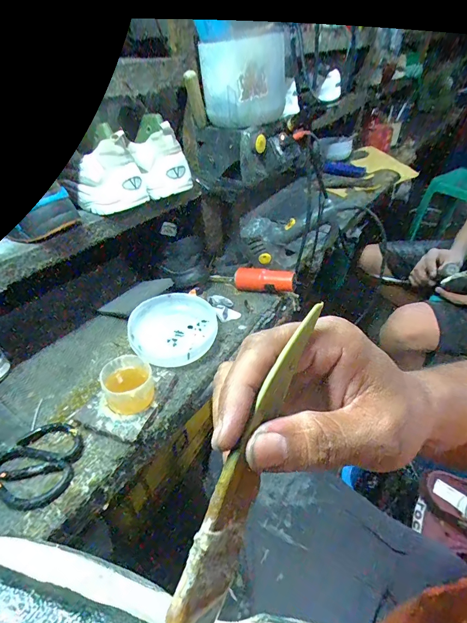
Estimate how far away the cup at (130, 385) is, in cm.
47.1
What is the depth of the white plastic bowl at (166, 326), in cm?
57.5
